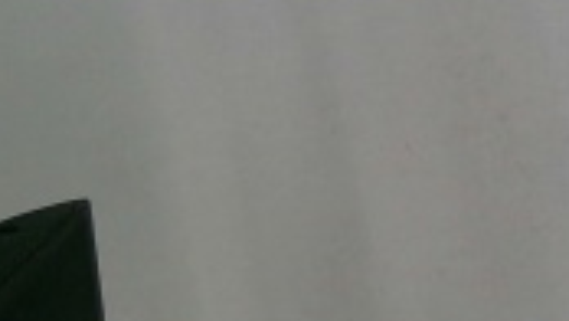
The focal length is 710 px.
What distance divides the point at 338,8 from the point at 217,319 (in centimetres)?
11.4

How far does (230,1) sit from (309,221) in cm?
8.1

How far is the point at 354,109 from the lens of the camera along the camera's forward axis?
0.800ft

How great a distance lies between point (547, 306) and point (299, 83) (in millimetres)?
113

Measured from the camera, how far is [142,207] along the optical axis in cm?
23.9

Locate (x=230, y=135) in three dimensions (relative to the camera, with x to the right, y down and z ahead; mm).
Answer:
(-17, -8, 243)

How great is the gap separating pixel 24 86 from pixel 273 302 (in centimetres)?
11.0

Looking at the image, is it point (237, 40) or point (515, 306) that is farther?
point (237, 40)

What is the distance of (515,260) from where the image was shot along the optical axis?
23.2 cm

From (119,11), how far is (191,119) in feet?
0.15

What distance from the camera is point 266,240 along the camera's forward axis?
0.24m

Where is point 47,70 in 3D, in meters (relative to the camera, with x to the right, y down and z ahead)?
(-0.078, -0.030, 0.249)

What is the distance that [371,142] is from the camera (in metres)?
0.24

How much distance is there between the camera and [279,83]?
0.25 metres

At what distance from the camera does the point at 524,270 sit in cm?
23.1

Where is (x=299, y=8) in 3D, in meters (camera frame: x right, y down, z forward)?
(0.006, -0.053, 0.252)

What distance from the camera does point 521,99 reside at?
24.3 cm

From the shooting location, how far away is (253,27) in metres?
0.25

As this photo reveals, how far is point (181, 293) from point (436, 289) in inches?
3.27
